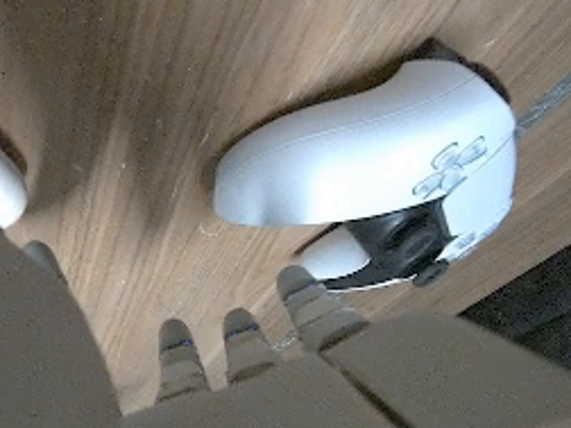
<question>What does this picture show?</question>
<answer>A white and black game controller lies on a wood-grain surface, with grey robotic fingers reaching in from the bottom of the view.</answer>
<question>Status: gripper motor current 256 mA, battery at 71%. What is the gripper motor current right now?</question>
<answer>256 mA</answer>
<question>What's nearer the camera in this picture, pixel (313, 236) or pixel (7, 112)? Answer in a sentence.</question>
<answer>Of pixel (313, 236) and pixel (7, 112), the camera is closer to pixel (7, 112).</answer>
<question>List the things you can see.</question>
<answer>I can see a white and black game controller, grey robotic fingers, a wood-grain surface, part of a white object at the left edge and a dark area at the lower right.</answer>
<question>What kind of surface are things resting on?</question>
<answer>A brown wood-grain surface</answer>
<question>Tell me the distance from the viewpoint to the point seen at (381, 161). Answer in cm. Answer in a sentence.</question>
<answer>The point seen at (381, 161) has a depth from the camera of 19.8 centimeters.</answer>
